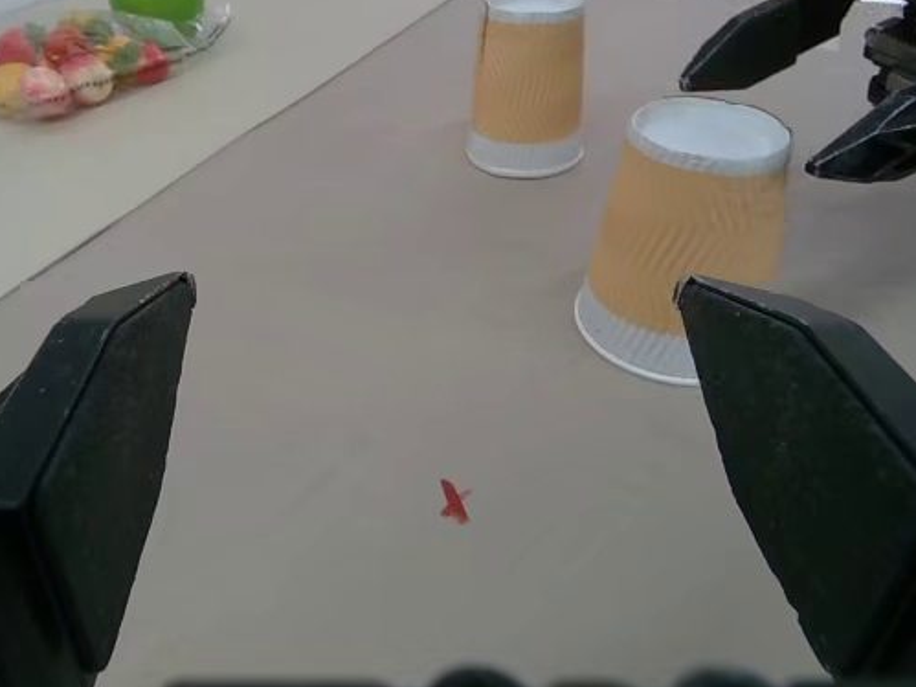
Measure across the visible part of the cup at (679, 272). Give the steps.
True size: about 10.0 cm
Opposite edges: (648, 378), (731, 103)
Size in pixels = sqrt((731 - 648)^2 + (378 - 103)^2) = 287 px
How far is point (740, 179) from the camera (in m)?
0.226
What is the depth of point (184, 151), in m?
0.438
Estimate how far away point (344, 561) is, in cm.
20.7
